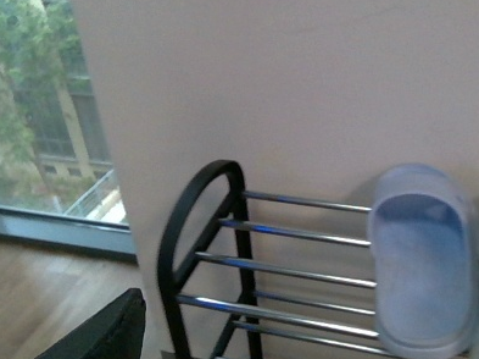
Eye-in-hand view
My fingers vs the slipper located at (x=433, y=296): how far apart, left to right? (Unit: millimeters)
99 millimeters right
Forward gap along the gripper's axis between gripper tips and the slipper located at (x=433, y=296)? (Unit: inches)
Roughly 9.6 inches
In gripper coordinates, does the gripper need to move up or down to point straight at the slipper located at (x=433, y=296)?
Down
